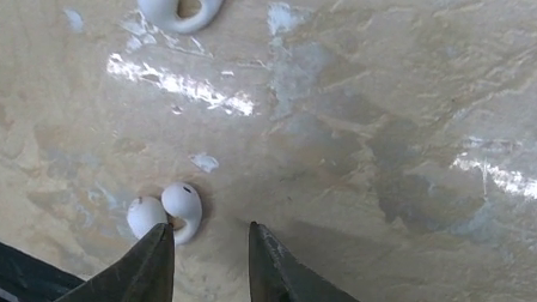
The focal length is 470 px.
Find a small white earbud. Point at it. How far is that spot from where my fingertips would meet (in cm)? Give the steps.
Where the fingertips would meet: pixel (209, 234), depth ≈ 14.9 cm
Small white earbud: pixel (182, 203), depth ≈ 16.3 cm
Ahead = object depth − fingertip depth = 16.3 − 14.9 = 1.4 cm
Right of the fingertips ≈ -0.9 cm
Down from the fingertips ≈ -0.9 cm
Total distance = √(ahead² + right² + down²) = √(1.4² + (-0.9)² + (-0.9)²) = 1.9 cm
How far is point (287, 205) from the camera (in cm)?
15.8
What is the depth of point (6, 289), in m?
0.232
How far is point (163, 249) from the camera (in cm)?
12.1
